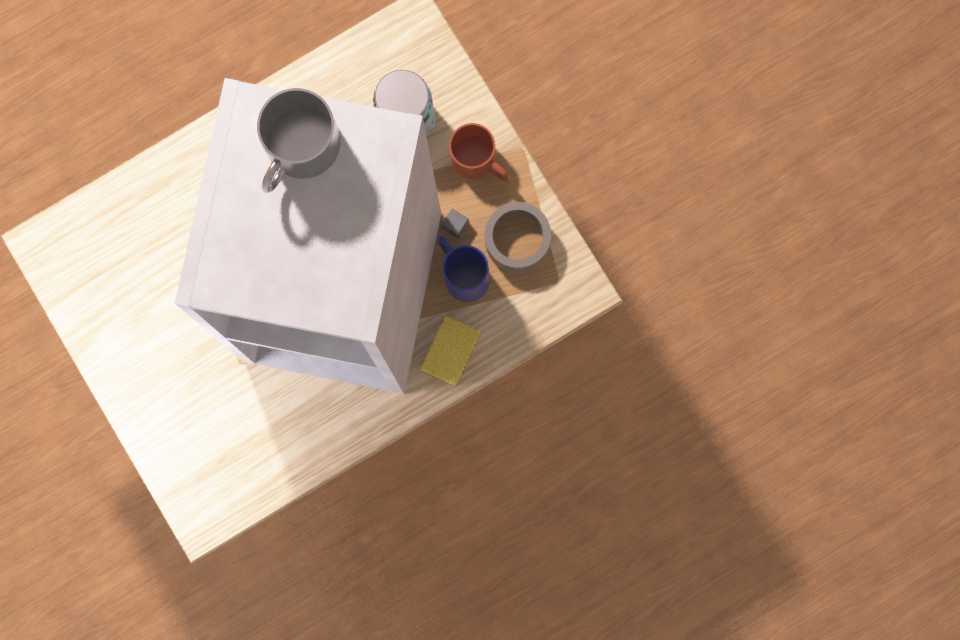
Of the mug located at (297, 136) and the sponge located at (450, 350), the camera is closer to the mug.
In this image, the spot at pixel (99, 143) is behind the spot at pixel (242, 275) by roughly 131 cm.
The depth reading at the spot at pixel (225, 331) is 258 cm.
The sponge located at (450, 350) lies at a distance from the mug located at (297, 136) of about 63 cm.
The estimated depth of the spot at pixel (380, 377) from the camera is 287 cm.
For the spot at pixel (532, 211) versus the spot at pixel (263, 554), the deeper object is the spot at pixel (263, 554).
